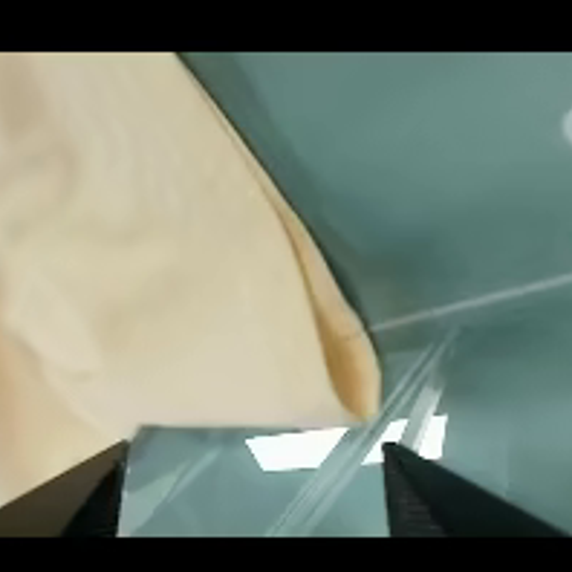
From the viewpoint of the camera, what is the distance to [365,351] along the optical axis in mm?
183

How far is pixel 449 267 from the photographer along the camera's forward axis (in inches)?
6.30

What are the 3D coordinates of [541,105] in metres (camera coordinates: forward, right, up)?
(0.132, 0.049, 0.034)

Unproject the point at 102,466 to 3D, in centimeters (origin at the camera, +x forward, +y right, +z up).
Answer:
(16.7, -4.8, -4.7)

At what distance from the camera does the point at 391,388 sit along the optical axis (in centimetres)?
18.8

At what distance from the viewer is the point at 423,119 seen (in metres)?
0.146

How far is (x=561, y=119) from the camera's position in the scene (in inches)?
5.20

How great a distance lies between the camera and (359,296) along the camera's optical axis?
0.178 meters

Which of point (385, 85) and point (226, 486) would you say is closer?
point (385, 85)

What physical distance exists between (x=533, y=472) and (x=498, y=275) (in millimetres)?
59

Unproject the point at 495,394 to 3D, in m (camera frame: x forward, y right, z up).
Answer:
(0.171, 0.053, -0.028)

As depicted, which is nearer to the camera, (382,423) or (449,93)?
(449,93)

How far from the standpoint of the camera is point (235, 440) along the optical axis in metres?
0.240

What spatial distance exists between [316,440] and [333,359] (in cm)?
4.4

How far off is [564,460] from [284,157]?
0.105 meters

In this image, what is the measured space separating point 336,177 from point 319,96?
0.019 meters

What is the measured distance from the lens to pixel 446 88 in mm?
140

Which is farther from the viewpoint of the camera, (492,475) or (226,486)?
(226,486)

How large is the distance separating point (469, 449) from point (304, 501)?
76mm

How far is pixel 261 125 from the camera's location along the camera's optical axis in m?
0.168

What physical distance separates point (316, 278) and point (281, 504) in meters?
0.109
